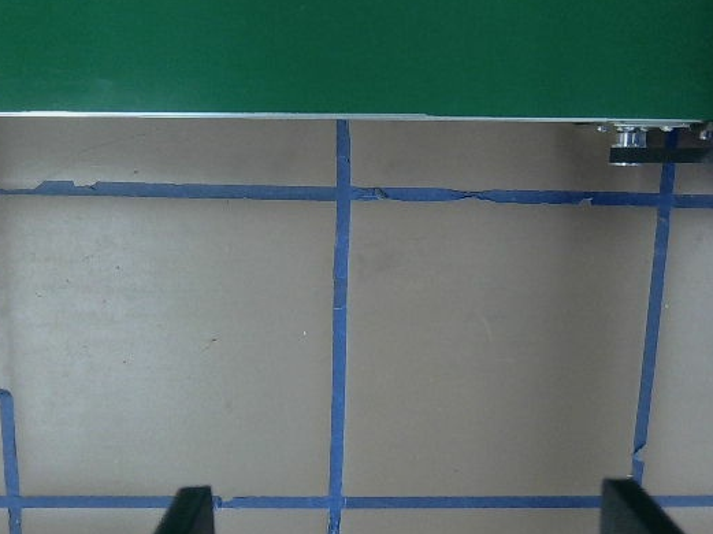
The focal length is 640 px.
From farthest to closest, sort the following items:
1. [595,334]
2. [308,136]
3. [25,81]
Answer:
[595,334] → [308,136] → [25,81]

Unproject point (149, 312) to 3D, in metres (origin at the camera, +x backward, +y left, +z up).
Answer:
(-0.470, 0.152, -0.034)

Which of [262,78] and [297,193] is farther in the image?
[297,193]

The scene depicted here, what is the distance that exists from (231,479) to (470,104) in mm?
331

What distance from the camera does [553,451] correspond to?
502 mm

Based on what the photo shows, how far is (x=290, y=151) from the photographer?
17.84 inches

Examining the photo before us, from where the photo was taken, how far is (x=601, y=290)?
0.48m

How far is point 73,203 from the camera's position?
1.487ft

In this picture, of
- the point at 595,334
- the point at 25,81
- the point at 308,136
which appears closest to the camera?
the point at 25,81

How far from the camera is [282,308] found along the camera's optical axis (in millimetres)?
473

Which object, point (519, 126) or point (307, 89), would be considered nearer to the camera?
point (307, 89)

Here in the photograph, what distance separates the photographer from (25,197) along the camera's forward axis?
1.479 feet

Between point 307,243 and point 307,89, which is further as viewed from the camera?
point 307,243

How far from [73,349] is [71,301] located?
0.04 m

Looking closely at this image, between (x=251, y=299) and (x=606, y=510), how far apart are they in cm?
35.8

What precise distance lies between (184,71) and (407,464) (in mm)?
329

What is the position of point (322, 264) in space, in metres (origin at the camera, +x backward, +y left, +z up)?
(-0.469, 0.025, 0.002)

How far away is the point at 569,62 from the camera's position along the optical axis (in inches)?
14.94

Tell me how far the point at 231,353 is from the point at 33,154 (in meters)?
0.20

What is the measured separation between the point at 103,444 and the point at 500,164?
1.196ft

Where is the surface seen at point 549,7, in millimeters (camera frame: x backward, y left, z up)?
(-375, -114, 153)

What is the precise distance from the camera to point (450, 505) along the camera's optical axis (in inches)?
19.97

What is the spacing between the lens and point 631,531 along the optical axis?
12.8 cm
